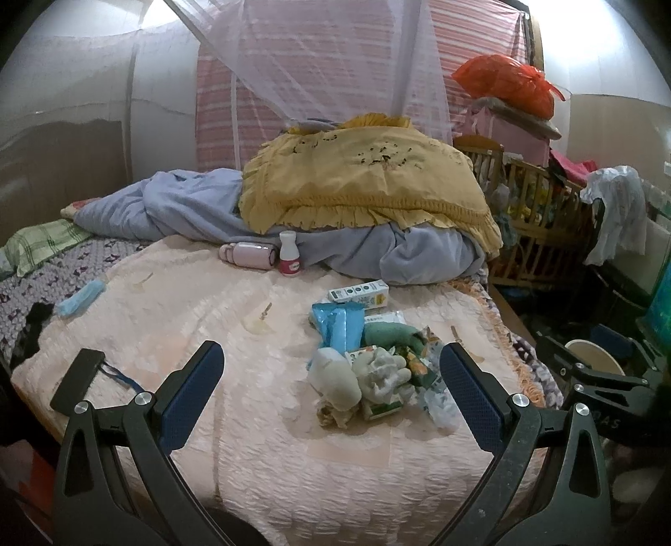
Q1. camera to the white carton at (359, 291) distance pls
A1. 50.0 cm

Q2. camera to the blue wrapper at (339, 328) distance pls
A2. 41.0 cm

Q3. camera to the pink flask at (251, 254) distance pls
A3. 63.8 cm

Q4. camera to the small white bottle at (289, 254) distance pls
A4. 62.6 cm

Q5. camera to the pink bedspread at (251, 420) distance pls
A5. 29.2 cm

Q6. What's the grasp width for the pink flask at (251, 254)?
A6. 6.7 cm

